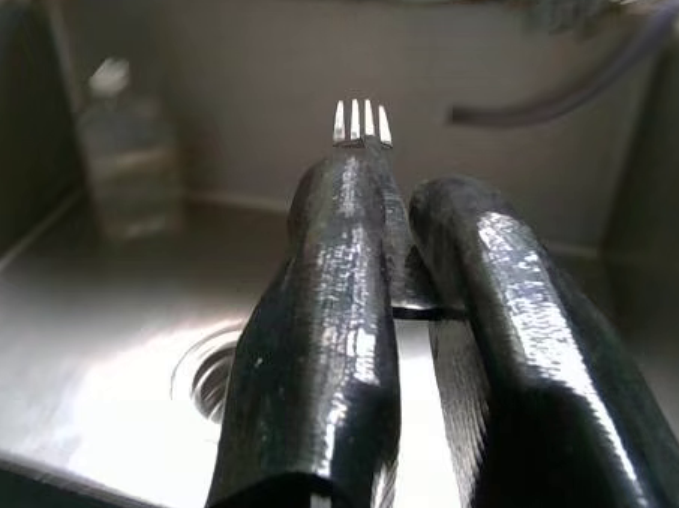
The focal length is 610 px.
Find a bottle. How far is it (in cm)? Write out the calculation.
Location: (126, 135)
Endpoints: (114, 59), (145, 235)
Apparent size = sqrt((145 - 114)^2 + (235 - 59)^2) = 179 px
Physical size: about 16.5 cm
Depth = focal length * physical size / apparent size = 610 * 16.5 / 179 = 56.2 cm
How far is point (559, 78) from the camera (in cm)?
44.4
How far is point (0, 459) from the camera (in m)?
0.384
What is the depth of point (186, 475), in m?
0.375
